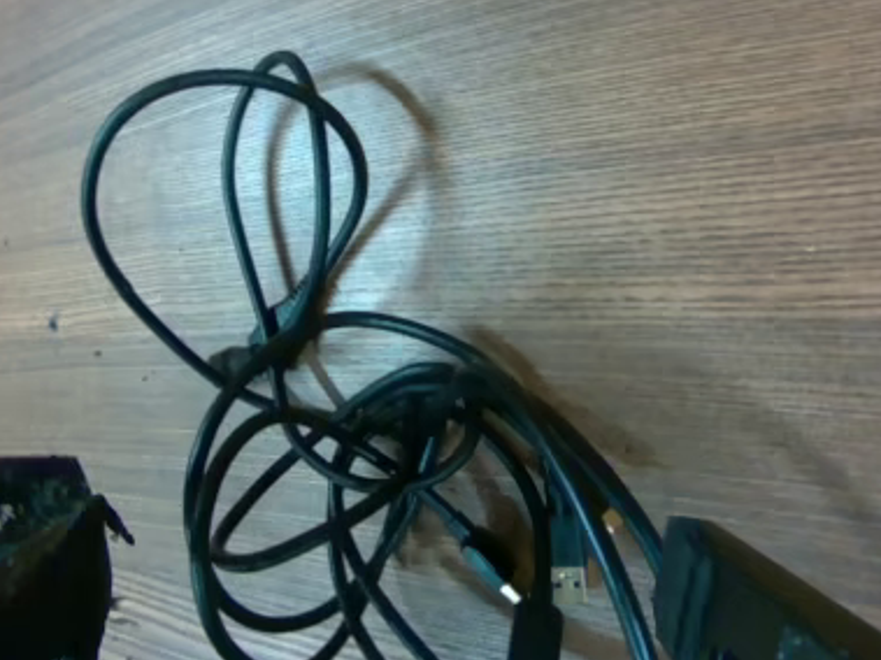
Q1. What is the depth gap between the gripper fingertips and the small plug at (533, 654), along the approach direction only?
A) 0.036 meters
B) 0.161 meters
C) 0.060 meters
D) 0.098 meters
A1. D

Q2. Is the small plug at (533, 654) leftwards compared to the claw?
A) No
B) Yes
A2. A

